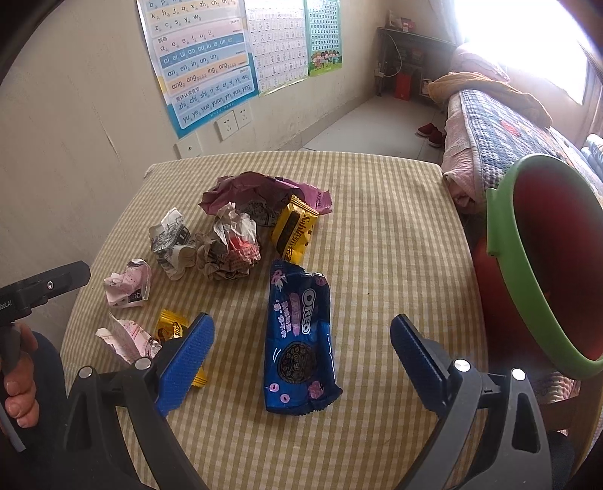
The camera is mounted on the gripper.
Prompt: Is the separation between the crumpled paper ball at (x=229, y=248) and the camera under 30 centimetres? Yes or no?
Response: Yes.

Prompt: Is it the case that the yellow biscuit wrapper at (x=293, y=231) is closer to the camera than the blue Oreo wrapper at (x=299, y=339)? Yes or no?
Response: No.

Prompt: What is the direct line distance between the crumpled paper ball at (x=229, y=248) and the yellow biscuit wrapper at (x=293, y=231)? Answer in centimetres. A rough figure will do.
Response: 6 centimetres.

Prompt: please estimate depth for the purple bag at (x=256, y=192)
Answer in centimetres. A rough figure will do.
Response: 23 centimetres.

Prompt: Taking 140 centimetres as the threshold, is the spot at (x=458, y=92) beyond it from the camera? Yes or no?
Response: No.

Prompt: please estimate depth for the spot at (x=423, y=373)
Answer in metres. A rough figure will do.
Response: 0.07 metres.

